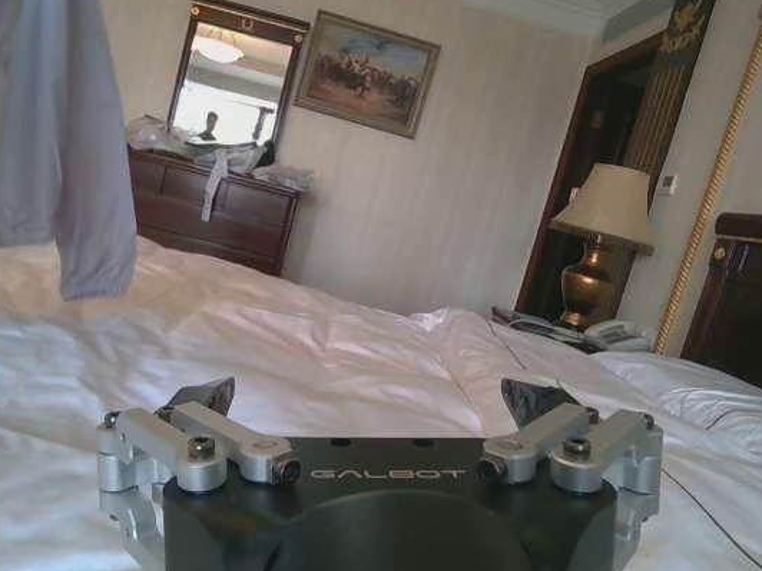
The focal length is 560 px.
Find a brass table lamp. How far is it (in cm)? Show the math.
Location: (608, 212)
Endpoints: (598, 163), (605, 302)
Size in pixels = sqrt((605 - 598)^2 + (302 - 163)^2) = 139 px
Physical size: about 60.5 cm
Distance = focal length * physical size / size in pixels = 560 * 60.5 / 139 = 243.7 cm
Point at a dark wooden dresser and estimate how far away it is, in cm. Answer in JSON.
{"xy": [248, 231], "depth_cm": 322.5}
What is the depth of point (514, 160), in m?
3.726
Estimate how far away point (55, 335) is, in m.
0.789
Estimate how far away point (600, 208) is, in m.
2.332
